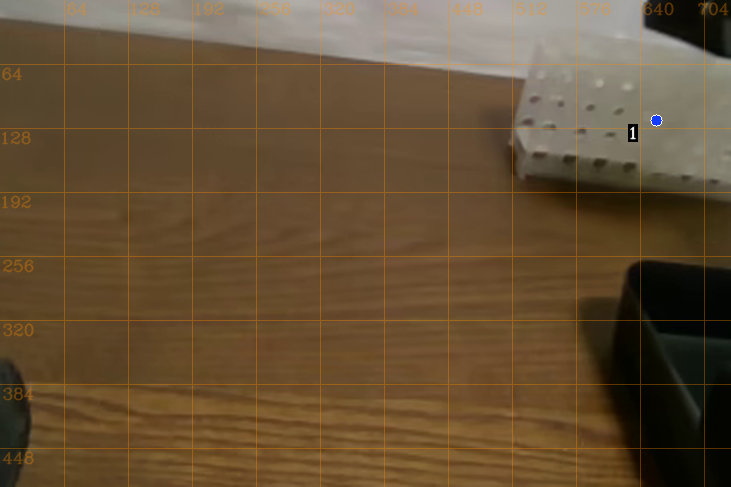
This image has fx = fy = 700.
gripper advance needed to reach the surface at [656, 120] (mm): 376
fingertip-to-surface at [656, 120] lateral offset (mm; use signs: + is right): +181
